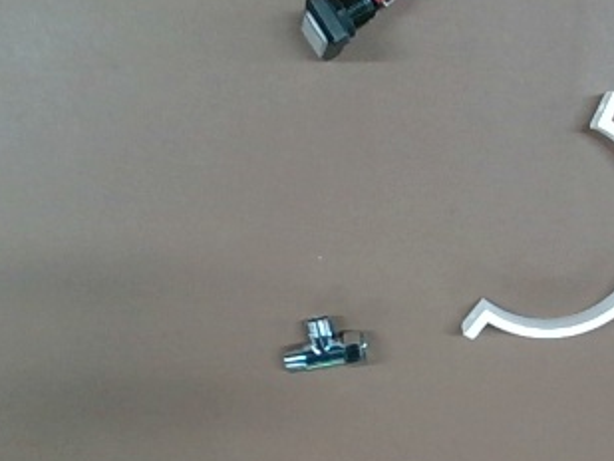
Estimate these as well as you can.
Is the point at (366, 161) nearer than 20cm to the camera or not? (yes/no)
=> no
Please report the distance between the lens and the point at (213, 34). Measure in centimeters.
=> 54.8cm
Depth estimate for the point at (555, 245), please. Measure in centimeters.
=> 53.6cm
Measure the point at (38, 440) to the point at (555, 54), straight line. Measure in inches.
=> 18.7in
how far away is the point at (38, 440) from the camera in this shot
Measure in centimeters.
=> 60.2cm
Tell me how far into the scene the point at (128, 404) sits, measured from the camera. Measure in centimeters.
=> 59.0cm
